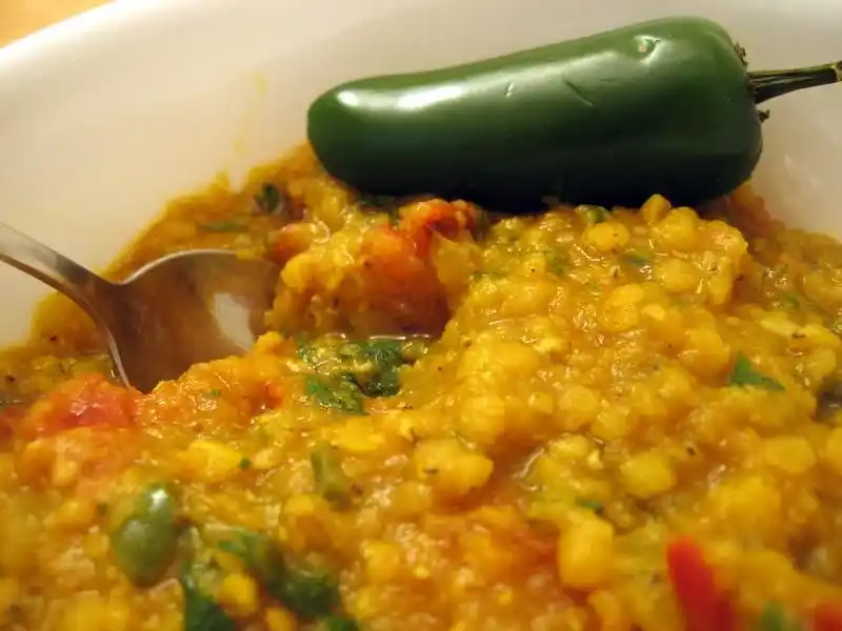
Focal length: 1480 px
Give me the direct distance from the glossy pepper skin @ <555, 121> to the chopped cilantro @ <283, 576>. Measure in centimetres. 8.8 cm.
Would you say the glossy pepper skin is wider than 5 cm? No.
From the camera, how far is the red tomato piece @ <81, 407> in centimetres? 20.7 cm.
What's the distance to the chopped cilantro @ <283, 576> from the camera position in centimetres? 18.8 cm.
What would the glossy pepper skin measure tip to tip in centimetres? 7.1 cm.
